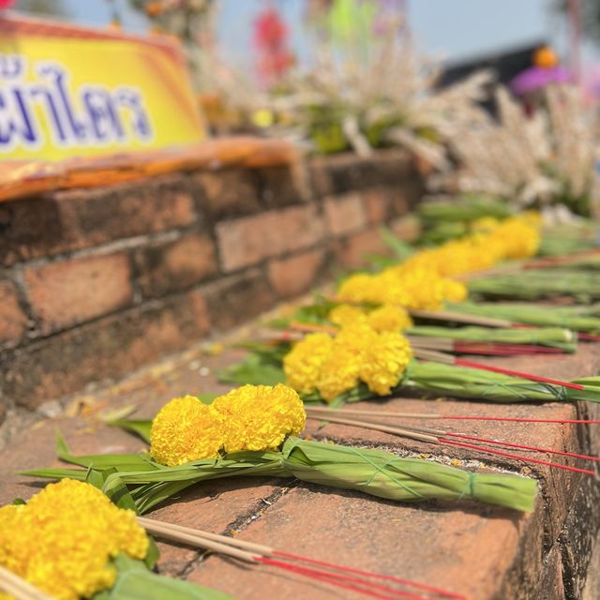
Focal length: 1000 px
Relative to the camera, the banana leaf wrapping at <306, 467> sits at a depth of 20 in.
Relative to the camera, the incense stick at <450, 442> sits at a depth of 21 in.
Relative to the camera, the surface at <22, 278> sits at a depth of 25 in.
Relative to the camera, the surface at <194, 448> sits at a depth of 21 in.
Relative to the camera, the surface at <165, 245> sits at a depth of 30 in.
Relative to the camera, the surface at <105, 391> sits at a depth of 28 in.
